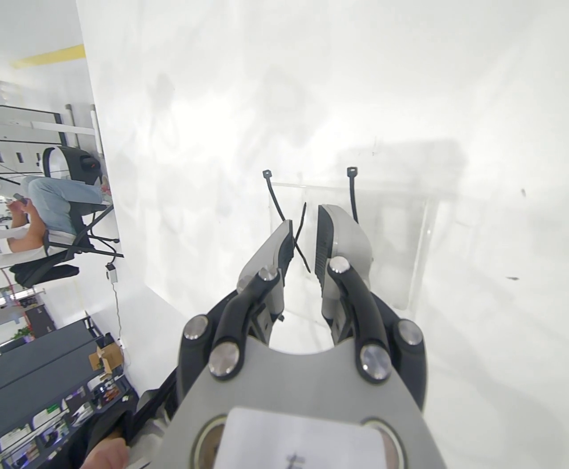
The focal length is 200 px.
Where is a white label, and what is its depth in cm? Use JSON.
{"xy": [307, 437], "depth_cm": 4.5}
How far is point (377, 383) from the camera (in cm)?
5.4
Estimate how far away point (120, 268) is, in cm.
263.9
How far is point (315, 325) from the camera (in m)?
0.184
